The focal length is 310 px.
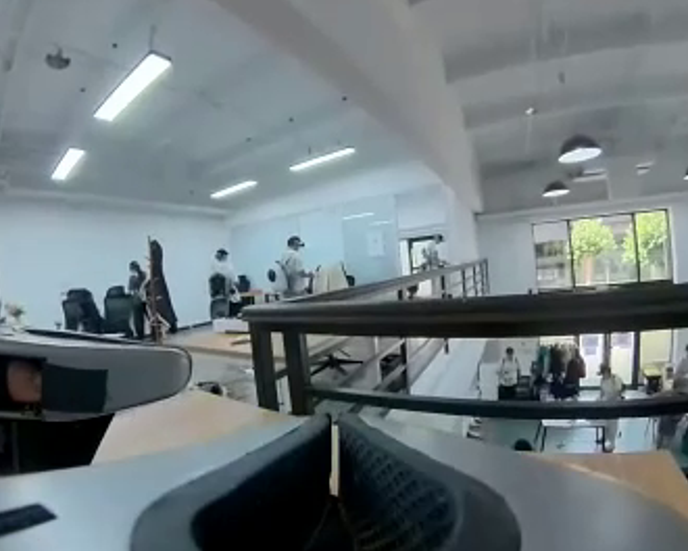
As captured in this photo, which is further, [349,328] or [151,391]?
[349,328]

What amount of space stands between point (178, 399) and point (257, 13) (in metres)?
1.444

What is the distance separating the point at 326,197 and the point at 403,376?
4.489 metres

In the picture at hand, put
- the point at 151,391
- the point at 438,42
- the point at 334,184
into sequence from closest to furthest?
the point at 151,391
the point at 438,42
the point at 334,184

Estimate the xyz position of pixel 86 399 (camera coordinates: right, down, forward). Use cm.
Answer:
(-10.5, 5.2, 10.3)

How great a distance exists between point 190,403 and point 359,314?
576 millimetres

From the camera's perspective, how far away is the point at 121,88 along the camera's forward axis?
2.120 m

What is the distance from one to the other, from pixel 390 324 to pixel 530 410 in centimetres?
35.6

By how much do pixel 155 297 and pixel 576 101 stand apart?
6.710 metres

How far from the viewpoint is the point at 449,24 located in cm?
285.8

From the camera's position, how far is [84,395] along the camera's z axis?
0.102 m

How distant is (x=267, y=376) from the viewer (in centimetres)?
94.9

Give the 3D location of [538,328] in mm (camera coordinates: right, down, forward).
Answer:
(376, 104, 554)

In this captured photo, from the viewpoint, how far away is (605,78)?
333.9cm

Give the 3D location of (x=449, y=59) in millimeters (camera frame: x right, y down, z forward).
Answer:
(1396, -2818, 3534)

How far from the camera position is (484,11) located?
8.606 feet

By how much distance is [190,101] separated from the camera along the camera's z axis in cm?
386.6

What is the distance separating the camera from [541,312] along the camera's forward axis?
1.789ft

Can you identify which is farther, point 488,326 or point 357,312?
point 357,312

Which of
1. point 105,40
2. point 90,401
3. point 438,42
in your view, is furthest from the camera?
point 438,42

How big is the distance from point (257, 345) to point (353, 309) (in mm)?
370

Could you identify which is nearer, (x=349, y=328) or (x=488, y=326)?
(x=488, y=326)

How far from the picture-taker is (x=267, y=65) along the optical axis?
3414 millimetres
